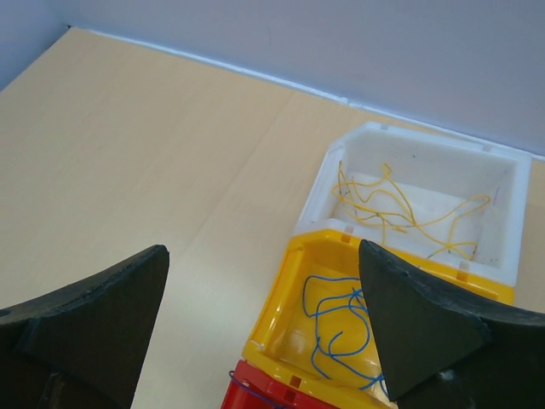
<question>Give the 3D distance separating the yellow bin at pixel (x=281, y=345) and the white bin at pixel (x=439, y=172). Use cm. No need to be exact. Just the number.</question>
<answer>23</answer>
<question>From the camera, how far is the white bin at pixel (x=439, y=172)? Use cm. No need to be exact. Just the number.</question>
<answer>33</answer>
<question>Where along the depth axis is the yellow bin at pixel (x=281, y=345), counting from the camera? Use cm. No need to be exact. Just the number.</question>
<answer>30</answer>
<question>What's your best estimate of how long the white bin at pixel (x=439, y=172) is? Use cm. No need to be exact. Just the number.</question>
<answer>18</answer>
